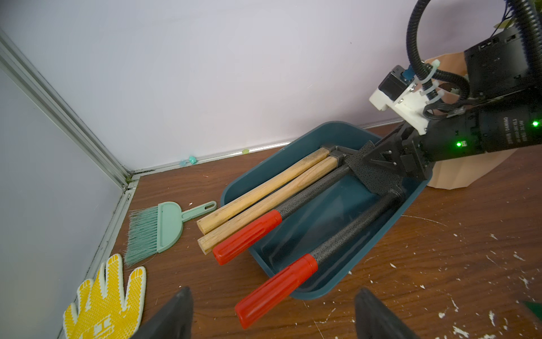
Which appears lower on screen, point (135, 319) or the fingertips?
point (135, 319)
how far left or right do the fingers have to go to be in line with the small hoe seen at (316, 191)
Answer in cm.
right 8.7
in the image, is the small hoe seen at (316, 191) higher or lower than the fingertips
higher
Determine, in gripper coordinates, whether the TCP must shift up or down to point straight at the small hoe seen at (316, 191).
down
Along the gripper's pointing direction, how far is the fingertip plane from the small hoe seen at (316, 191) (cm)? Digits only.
25.4
